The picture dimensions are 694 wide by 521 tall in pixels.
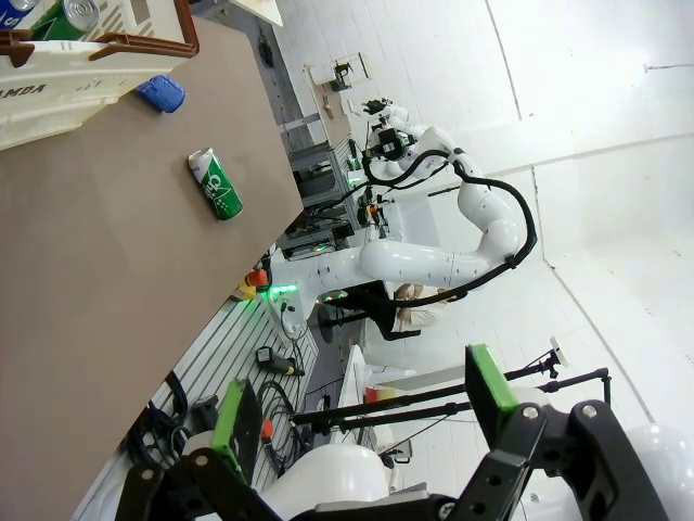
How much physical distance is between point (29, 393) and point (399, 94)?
426.7 cm

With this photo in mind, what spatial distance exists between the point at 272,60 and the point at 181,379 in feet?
13.224

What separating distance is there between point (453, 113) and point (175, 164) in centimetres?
391.3

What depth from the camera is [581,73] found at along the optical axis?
133.63 inches

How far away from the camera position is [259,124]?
1010mm

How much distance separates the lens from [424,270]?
1007 mm

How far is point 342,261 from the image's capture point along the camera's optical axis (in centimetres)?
110.2

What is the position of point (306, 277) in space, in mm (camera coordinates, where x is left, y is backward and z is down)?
(115, -1097, 29)

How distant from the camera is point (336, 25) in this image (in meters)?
3.741

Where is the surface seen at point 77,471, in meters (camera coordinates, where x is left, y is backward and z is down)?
(0.279, -0.297, 0.212)

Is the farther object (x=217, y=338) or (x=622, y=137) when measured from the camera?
(x=622, y=137)

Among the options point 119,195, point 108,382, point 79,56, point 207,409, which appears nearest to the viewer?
point 79,56

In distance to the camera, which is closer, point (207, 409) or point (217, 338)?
point (207, 409)

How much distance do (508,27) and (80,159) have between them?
171.51 inches

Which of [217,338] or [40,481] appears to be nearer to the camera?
[40,481]

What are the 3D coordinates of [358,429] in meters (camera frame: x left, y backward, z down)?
(-0.036, -1.212, 0.531)

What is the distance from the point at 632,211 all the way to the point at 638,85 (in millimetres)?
1529

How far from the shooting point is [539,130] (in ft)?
12.423

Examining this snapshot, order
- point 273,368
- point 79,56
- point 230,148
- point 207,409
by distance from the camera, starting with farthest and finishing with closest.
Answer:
point 273,368 → point 230,148 → point 207,409 → point 79,56

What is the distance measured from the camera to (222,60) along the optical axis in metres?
0.845

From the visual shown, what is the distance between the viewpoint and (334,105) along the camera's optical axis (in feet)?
9.299

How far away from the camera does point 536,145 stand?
386.8cm

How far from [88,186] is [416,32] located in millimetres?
4149
